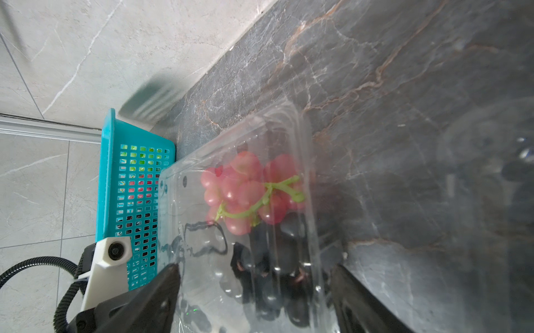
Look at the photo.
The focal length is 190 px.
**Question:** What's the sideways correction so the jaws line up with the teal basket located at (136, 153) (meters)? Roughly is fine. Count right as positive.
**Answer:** -0.20

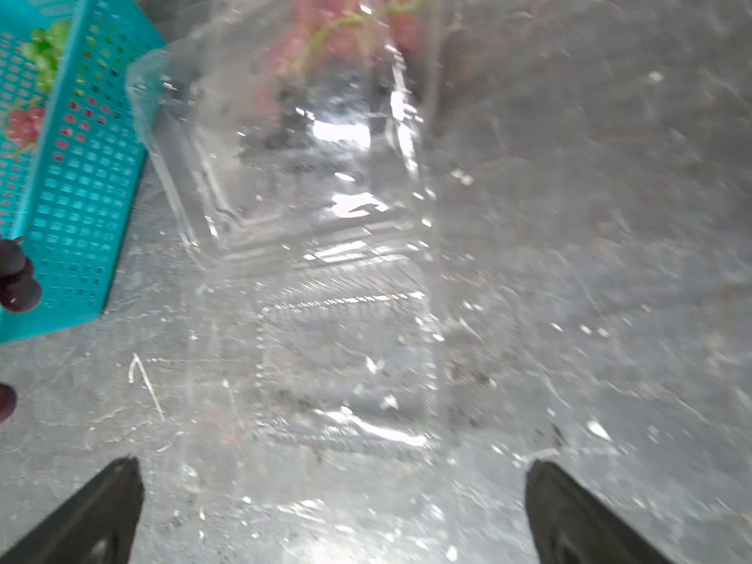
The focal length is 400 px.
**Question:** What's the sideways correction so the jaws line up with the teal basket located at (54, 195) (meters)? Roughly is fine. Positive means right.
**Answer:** -0.24

